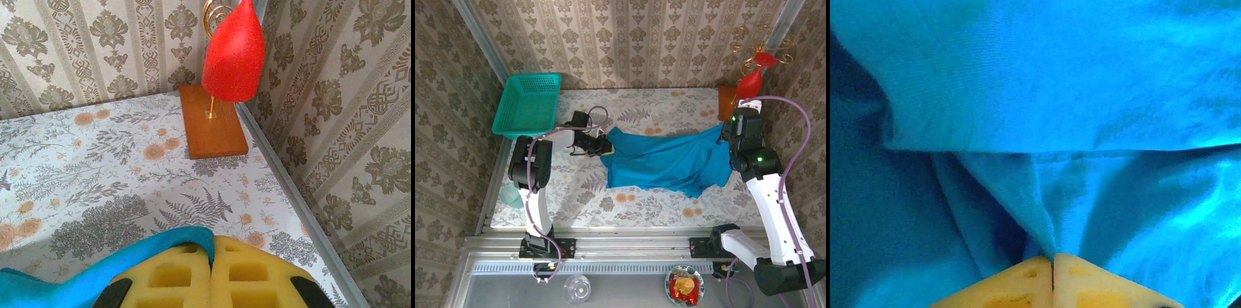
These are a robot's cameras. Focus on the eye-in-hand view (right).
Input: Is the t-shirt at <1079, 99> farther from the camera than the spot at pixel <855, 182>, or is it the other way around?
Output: The t-shirt at <1079, 99>
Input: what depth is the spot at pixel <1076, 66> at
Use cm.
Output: Roughly 12.7 cm
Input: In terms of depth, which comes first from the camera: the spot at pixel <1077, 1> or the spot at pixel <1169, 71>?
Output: The spot at pixel <1077, 1>
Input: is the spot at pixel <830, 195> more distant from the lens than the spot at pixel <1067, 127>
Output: No
